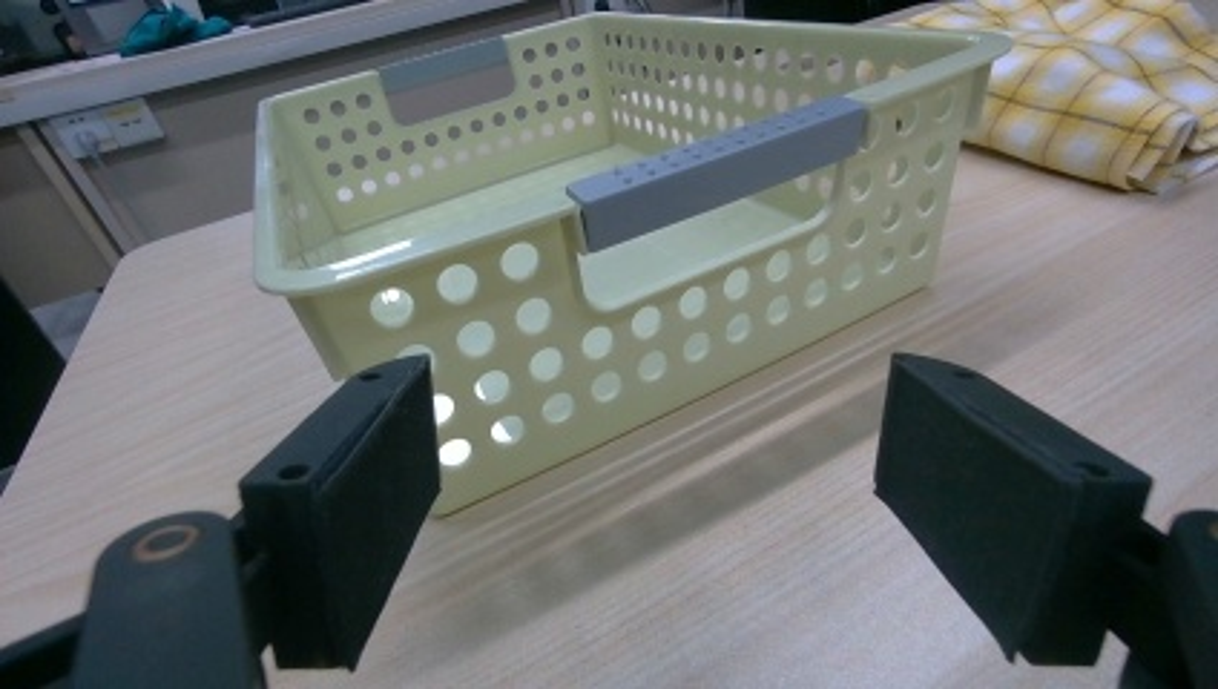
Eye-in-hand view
From where the picture was taken, the grey handle near (716, 170) is about 141 millimetres away.
From the viewpoint of this photo, the basket is 136 millimetres away.
From the image, the width of the grey handle near (716, 170) is estimated at 14 millimetres.
